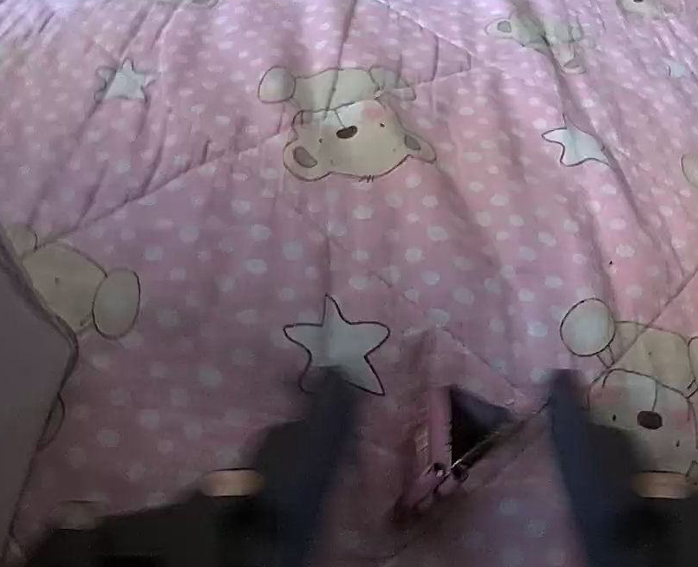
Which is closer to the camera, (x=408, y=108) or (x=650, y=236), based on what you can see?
(x=650, y=236)

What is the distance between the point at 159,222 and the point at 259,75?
73mm

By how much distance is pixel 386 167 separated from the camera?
0.550ft

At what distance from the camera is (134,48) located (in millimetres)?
191

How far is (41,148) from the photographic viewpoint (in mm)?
159

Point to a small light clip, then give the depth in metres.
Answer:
[463, 439], 0.116 metres

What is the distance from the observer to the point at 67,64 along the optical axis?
183 mm

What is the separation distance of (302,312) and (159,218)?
0.169 feet

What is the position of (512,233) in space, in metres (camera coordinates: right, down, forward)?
(0.050, -0.015, 0.159)

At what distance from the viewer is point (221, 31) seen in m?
0.20

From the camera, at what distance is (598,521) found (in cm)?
7.3

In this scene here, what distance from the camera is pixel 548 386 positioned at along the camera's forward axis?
0.13 meters

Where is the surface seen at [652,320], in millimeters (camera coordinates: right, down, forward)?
(93, 13, 146)

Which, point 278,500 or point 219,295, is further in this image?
point 219,295

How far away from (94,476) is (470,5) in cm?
24.9

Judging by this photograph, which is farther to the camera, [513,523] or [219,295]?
[219,295]

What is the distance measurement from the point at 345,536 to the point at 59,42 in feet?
0.71

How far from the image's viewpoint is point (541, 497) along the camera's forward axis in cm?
11.6
